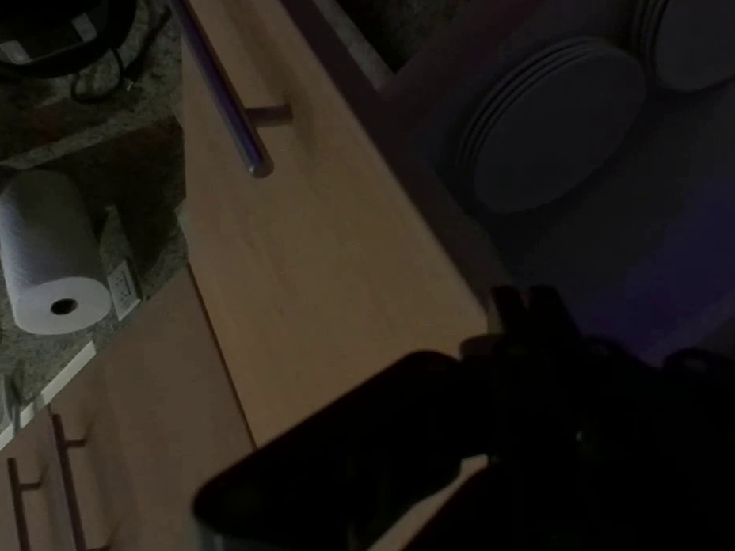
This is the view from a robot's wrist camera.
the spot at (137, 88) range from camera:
1105mm.
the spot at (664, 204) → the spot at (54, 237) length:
997mm.
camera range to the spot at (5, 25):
699mm.
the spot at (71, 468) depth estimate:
689mm.
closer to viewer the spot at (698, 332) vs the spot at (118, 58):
The spot at (698, 332).
